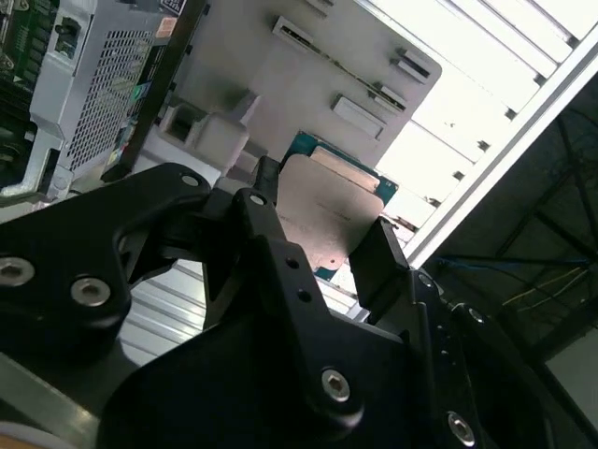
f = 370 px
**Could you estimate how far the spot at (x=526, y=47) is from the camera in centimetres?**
35.4

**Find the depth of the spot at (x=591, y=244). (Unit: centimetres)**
137.0

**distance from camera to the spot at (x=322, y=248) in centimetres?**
15.1

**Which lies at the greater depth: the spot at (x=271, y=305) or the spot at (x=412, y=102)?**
spot at (x=412, y=102)

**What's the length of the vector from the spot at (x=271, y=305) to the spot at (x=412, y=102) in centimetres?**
34.6

